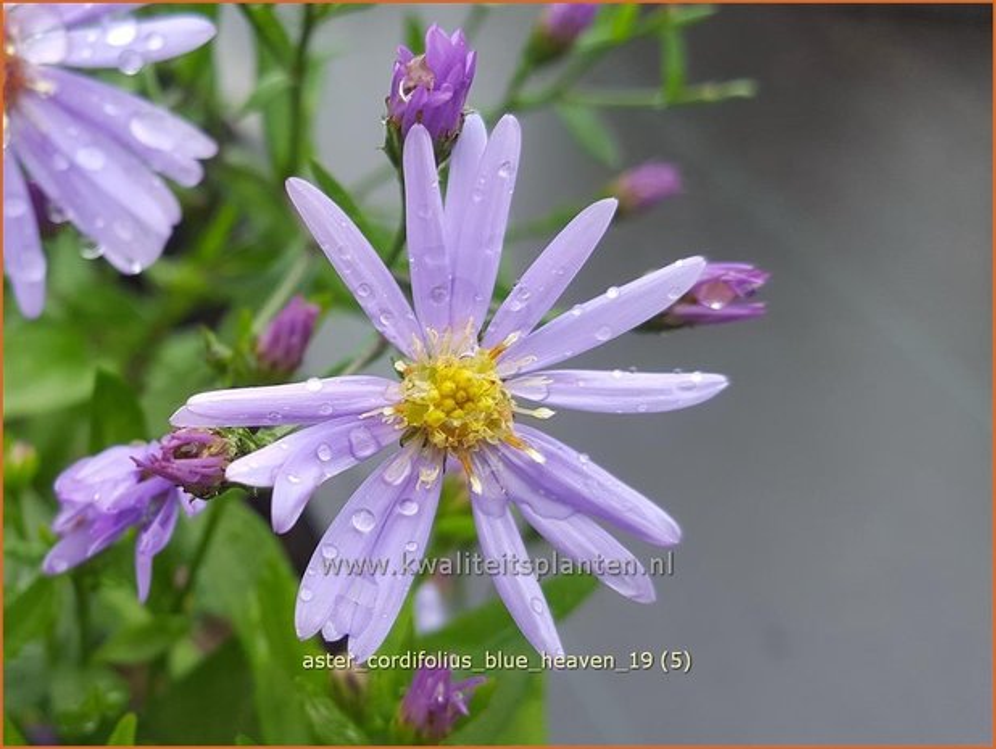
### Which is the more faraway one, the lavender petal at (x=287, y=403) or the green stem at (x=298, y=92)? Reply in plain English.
In this photo, of the lavender petal at (x=287, y=403) and the green stem at (x=298, y=92), the more distant one is the green stem.

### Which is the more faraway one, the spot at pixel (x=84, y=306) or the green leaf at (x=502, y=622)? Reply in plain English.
In this photo, of the spot at pixel (x=84, y=306) and the green leaf at (x=502, y=622), the more distant one is the spot at pixel (x=84, y=306).

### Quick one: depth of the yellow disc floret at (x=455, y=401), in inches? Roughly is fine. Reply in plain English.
The depth of the yellow disc floret at (x=455, y=401) is 3 in.

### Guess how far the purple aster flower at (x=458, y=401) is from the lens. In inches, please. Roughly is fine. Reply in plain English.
The scene depth at the purple aster flower at (x=458, y=401) is 3 in.

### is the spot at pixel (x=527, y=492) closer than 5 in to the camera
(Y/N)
Y.

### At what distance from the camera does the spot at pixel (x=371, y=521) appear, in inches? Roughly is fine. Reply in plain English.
The distance between the lens and the spot at pixel (x=371, y=521) is 3 in.

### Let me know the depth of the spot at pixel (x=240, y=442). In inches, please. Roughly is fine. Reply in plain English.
The photo places the spot at pixel (x=240, y=442) at a depth of 3 in.

